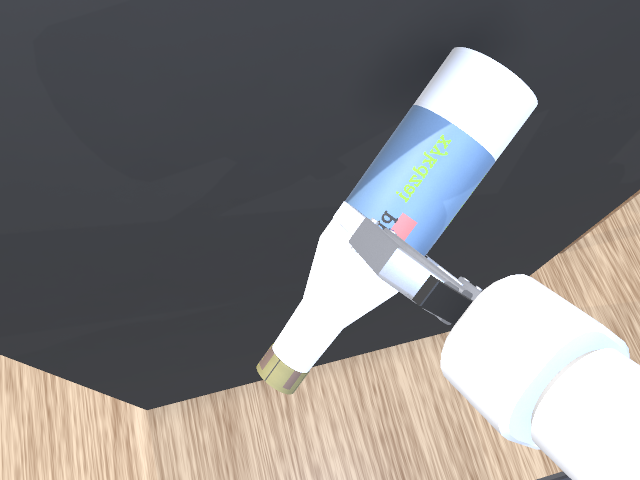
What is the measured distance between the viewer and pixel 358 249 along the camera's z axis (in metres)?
0.26

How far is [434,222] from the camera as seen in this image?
12.33 inches

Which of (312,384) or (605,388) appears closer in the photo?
(605,388)

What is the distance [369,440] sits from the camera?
128.9 cm

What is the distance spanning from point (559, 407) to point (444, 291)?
0.06 meters

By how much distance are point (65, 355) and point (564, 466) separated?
0.66m

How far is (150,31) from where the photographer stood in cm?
25.8

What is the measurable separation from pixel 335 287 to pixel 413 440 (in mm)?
1092

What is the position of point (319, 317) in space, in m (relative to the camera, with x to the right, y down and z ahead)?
(0.000, 0.047, 0.332)

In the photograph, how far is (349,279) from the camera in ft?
1.04

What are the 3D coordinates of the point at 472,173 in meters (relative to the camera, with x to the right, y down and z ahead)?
(0.087, -0.038, 0.309)

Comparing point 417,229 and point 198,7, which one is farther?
point 417,229

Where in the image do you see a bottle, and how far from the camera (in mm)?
(404, 200), 306 mm

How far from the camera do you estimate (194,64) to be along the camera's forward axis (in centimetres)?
28.6

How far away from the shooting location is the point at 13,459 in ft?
4.05

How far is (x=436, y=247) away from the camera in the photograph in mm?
697

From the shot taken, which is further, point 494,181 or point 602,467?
point 494,181

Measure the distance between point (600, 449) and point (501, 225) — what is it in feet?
1.71
